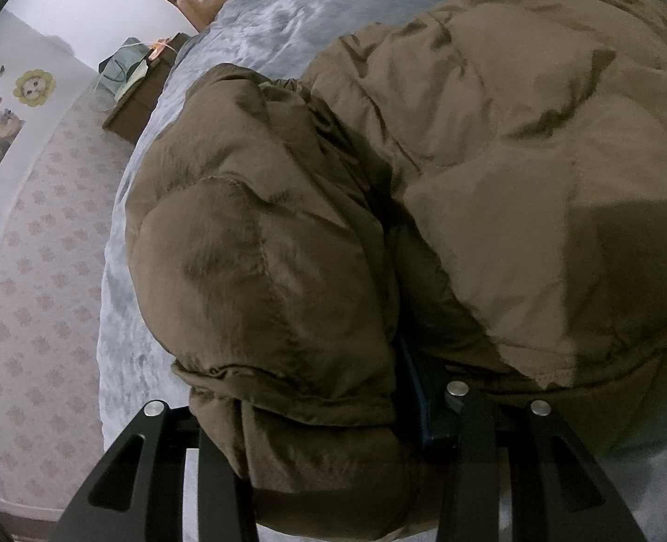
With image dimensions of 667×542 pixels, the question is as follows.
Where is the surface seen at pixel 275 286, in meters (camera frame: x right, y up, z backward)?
(-0.014, -0.004, -0.070)

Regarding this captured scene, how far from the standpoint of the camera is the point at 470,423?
0.195 feet

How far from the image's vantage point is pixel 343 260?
0.078 metres

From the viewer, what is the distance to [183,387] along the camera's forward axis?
239 millimetres

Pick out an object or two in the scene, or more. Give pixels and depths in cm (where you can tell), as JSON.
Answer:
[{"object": "brown quilted puffer jacket", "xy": [508, 178]}, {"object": "patterned pale floor", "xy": [43, 247]}, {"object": "low wooden nightstand", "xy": [136, 99], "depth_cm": 105.7}]

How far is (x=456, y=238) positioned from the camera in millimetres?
84

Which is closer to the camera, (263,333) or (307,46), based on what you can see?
(263,333)

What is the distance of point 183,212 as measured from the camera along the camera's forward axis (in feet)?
0.236

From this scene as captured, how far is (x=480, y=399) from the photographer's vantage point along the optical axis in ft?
0.218

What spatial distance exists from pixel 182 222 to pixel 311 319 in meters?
0.044

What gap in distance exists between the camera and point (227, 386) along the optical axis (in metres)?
0.063

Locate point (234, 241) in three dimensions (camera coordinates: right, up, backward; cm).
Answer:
(-2.5, 0.7, -7.0)

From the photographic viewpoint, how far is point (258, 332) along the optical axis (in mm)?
66

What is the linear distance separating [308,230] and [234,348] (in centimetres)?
3.5

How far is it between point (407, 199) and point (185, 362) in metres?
0.087

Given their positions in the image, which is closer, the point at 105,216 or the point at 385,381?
the point at 385,381

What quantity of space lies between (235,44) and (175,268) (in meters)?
0.760

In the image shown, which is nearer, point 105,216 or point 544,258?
point 544,258
